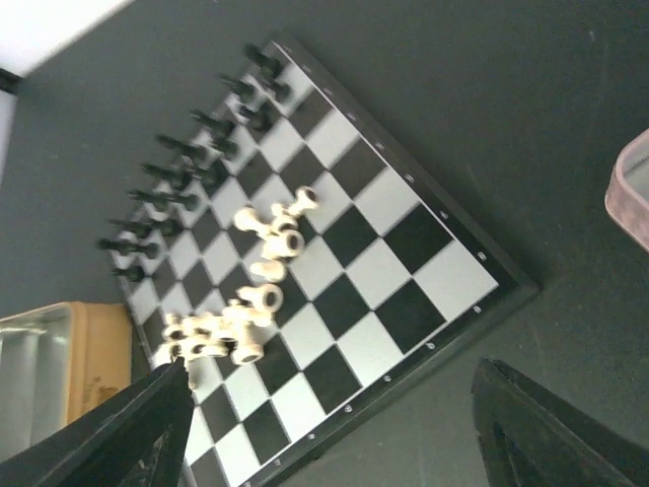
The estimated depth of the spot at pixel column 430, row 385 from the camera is 0.217 m.
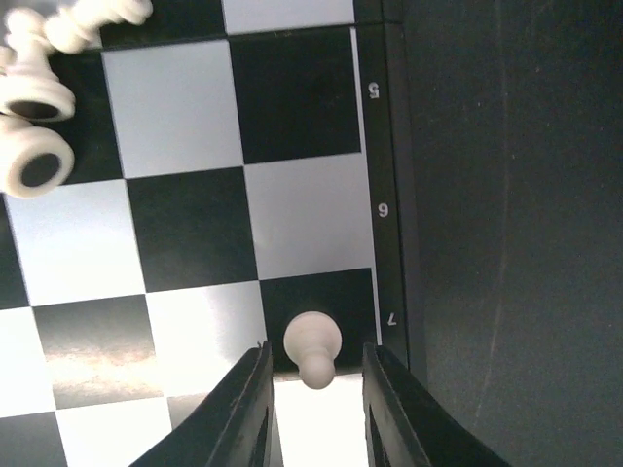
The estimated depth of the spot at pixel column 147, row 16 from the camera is 0.094 m.
